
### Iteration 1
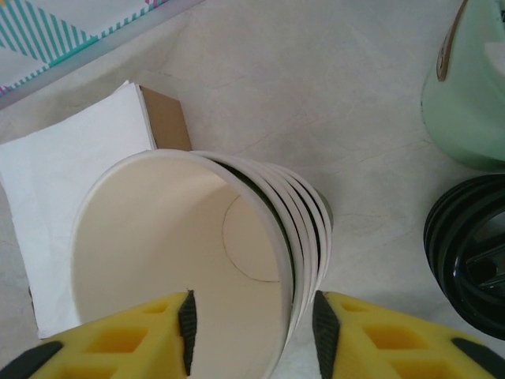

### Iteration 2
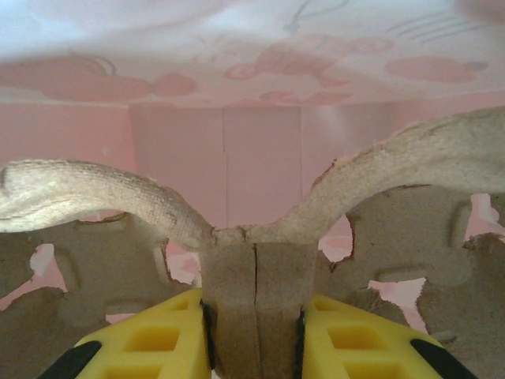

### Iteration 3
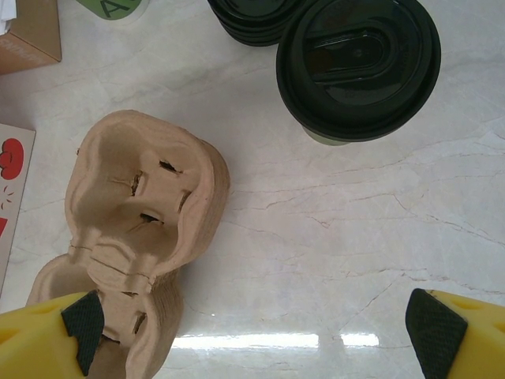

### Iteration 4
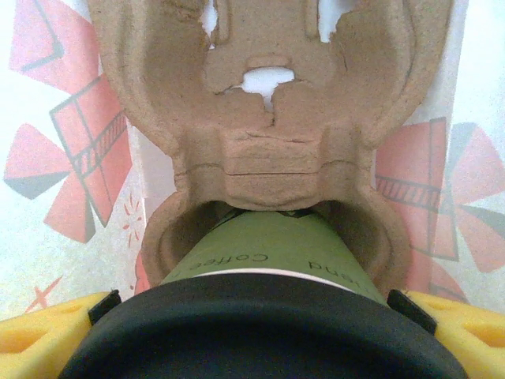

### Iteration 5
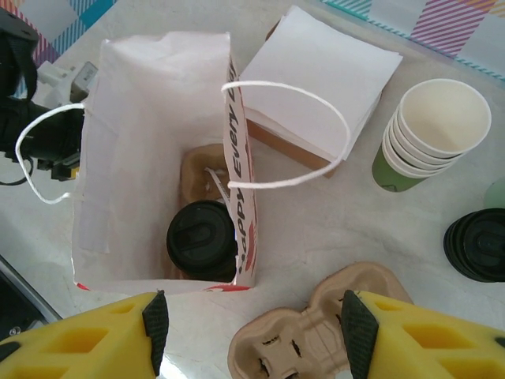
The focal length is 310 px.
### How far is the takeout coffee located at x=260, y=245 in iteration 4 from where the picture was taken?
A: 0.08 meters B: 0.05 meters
A

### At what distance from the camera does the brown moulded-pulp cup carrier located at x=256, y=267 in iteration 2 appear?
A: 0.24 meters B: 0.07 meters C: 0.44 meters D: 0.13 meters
B

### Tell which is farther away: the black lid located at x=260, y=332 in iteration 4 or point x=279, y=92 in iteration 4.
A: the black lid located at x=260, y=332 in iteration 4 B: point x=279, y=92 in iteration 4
B

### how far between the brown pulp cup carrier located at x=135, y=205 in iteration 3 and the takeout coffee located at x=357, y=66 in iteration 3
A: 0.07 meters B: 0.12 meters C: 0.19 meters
C

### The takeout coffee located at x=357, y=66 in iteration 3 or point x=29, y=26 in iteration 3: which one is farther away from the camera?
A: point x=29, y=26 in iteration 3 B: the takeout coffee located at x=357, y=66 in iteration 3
A

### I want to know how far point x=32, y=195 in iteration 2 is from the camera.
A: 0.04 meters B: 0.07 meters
B

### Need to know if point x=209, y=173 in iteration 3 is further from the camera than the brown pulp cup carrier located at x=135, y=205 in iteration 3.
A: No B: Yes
A

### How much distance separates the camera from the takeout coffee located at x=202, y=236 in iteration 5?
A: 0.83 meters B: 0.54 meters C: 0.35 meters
C

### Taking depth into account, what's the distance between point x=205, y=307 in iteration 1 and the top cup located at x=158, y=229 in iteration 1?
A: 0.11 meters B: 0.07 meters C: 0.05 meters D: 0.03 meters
C

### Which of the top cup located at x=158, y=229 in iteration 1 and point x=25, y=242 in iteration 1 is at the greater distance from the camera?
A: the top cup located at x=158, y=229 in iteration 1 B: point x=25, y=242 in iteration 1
B

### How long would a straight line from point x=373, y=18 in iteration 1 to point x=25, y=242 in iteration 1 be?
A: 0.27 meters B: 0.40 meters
B

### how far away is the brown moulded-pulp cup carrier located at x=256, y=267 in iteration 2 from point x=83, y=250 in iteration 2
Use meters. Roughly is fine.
0.06 meters

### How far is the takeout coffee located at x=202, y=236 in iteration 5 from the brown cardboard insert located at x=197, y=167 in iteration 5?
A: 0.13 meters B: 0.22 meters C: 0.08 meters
A

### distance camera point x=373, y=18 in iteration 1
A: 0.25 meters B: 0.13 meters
A

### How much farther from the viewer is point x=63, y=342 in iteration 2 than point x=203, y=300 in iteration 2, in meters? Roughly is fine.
0.04 meters

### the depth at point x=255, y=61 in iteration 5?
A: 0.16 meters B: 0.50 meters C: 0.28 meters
B

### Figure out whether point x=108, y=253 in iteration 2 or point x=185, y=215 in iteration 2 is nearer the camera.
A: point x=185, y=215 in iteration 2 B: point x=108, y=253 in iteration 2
A

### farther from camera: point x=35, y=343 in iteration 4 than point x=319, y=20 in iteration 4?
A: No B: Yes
A

